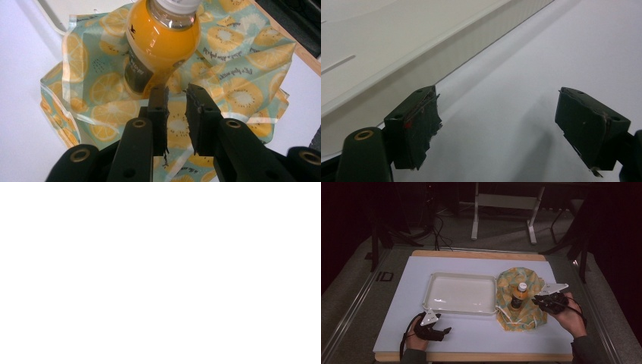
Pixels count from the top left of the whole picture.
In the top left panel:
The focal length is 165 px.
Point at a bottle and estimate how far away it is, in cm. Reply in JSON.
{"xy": [163, 42], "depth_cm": 11.6}
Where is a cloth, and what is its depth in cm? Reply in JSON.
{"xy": [243, 57], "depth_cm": 18.9}
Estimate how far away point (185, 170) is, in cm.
16.6
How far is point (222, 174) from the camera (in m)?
0.067
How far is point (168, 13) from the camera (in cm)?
10.4
